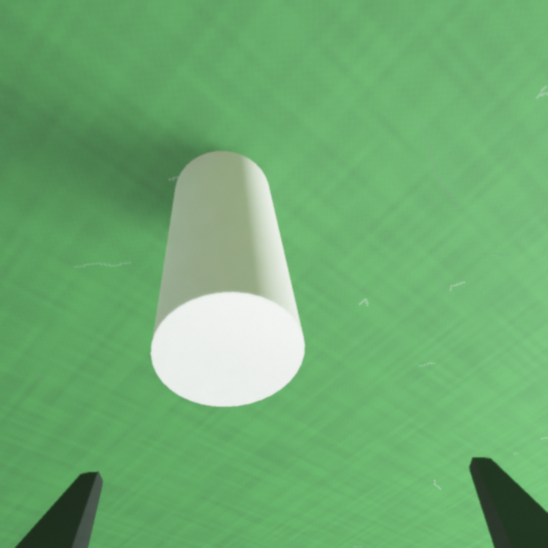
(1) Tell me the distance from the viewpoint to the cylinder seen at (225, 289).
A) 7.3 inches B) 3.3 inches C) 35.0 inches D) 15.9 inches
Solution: B
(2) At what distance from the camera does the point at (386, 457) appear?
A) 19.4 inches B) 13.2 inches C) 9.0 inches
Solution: C
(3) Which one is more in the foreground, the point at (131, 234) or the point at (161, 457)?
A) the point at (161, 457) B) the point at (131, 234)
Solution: B
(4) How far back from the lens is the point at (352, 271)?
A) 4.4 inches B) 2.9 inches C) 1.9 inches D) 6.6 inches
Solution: D
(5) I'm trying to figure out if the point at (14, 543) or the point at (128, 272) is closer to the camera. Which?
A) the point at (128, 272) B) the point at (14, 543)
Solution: A
